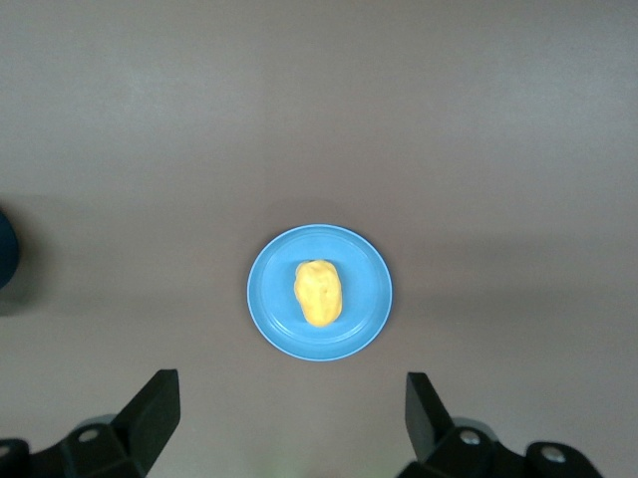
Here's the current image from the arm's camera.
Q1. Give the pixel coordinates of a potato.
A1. (x=319, y=293)

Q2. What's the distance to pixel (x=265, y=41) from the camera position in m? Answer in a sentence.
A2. Seen from the camera, pixel (x=265, y=41) lies at a depth of 0.479 m.

